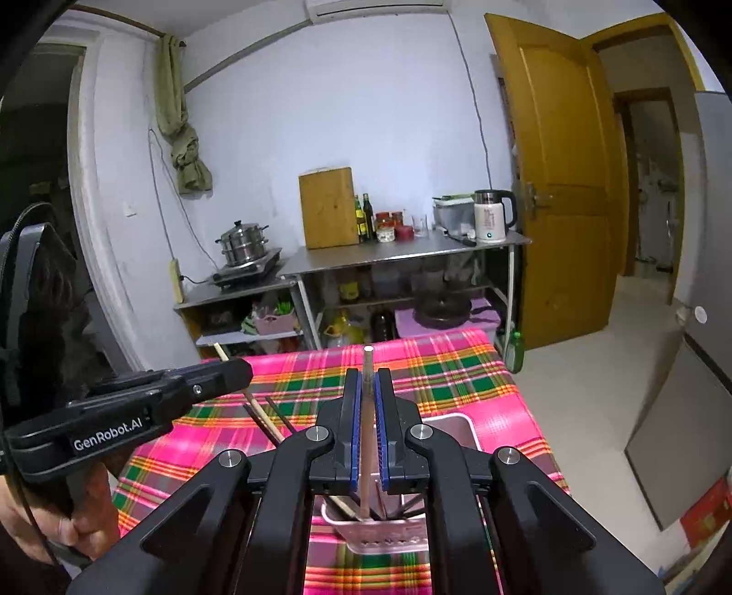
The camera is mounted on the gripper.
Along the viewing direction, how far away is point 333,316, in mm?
1691 mm.

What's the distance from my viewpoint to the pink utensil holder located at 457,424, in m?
0.259 m.

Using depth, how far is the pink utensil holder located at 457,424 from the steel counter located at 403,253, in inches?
40.9 in.

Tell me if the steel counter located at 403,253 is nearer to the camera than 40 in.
No.

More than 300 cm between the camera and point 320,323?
No.

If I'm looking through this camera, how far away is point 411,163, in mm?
1429 mm.

